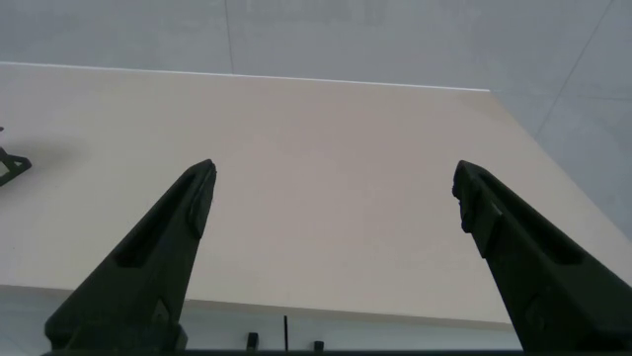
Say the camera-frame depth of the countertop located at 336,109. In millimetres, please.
606
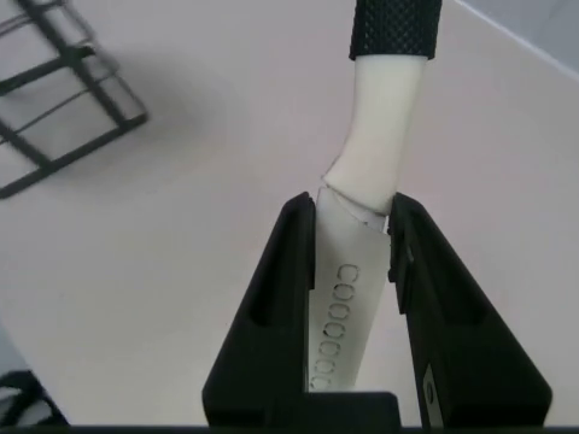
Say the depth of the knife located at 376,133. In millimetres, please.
102
